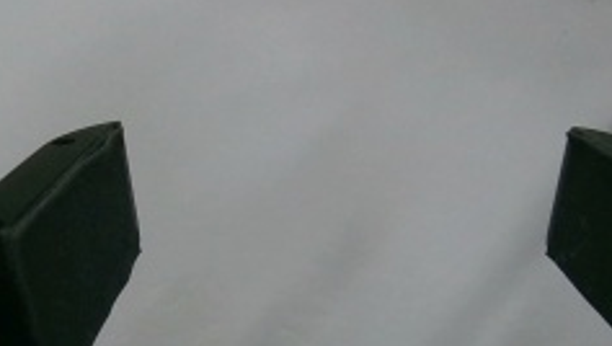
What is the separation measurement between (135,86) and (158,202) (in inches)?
1.86

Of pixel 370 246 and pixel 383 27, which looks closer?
pixel 370 246

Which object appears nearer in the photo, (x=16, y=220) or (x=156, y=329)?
(x=16, y=220)

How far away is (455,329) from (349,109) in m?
0.085

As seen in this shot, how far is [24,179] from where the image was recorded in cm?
8.2

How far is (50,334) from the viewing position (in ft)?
0.248

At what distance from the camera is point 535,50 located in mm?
218

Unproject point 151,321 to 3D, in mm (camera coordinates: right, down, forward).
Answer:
(-48, 46, 170)

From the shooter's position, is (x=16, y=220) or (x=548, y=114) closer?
(x=16, y=220)

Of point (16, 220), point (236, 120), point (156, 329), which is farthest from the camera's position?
point (236, 120)

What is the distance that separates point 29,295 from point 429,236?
137 mm

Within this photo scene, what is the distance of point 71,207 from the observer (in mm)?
83

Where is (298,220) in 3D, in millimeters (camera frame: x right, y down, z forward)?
(-3, 16, 186)

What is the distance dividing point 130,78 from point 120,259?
4.89 inches

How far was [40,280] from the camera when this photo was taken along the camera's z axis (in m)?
0.074

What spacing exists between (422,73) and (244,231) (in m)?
0.090

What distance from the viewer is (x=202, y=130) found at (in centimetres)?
19.9

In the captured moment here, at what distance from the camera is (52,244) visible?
0.255 ft

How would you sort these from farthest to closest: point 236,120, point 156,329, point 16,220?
point 236,120, point 156,329, point 16,220

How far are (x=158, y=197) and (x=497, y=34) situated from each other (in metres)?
0.142

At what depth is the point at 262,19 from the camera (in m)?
0.220

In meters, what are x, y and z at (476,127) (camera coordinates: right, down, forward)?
(0.062, -0.016, 0.203)

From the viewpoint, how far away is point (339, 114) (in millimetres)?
203
